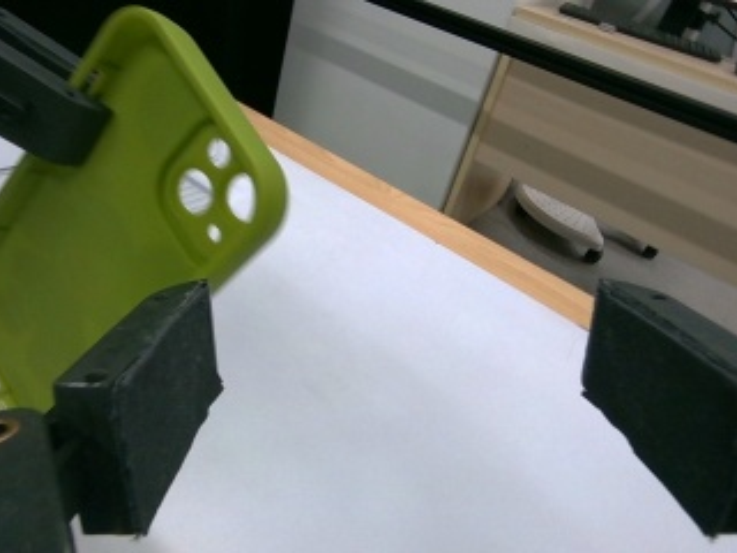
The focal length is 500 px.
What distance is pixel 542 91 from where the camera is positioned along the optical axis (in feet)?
4.408

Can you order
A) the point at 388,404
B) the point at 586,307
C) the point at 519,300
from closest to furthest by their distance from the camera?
1. the point at 388,404
2. the point at 519,300
3. the point at 586,307

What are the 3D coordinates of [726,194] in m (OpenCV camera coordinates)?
(0.853, -0.195, 1.199)

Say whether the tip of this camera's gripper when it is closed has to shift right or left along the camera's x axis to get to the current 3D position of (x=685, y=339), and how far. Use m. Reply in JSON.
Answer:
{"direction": "right", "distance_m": 0.041}

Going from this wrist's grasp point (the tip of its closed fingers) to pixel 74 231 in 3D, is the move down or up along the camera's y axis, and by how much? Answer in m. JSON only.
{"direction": "up", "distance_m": 0.021}

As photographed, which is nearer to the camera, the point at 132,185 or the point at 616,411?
the point at 616,411

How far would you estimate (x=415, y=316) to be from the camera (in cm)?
37.2

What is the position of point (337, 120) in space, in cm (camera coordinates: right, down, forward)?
(-10.7, -53.7, 172.5)

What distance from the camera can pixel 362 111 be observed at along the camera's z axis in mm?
1654

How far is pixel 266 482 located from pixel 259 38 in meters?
1.516

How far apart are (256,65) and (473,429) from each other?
1502 mm

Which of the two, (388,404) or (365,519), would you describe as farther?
(388,404)

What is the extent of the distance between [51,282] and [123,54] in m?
0.083

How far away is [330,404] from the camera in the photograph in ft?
0.954

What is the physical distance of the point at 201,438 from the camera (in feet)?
0.833

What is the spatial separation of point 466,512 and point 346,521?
6.4cm

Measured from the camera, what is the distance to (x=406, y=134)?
1.597m

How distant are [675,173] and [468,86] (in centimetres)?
58.3

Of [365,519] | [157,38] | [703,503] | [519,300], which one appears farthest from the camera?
[519,300]

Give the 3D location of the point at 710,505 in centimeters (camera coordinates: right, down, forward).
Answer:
(4.8, 3.2, 7.0)

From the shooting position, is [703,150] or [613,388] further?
[703,150]

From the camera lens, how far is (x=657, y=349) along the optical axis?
79mm

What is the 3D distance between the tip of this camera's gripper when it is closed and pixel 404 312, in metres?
0.263

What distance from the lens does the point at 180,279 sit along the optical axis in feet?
0.498

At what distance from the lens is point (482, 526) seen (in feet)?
0.831

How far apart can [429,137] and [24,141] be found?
4.897 feet

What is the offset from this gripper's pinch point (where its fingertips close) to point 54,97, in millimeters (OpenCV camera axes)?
(-95, -57, 26)
